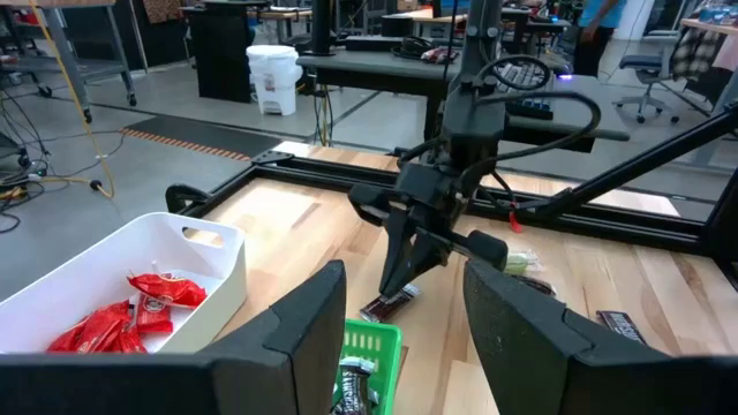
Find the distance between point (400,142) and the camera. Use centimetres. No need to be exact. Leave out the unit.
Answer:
321
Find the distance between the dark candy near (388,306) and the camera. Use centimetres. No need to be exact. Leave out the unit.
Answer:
42
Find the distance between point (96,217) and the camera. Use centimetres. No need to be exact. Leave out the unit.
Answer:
223
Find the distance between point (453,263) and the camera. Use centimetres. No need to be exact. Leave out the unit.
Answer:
49
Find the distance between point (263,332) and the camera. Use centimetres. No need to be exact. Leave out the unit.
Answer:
6
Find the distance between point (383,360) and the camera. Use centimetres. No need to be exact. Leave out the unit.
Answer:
33
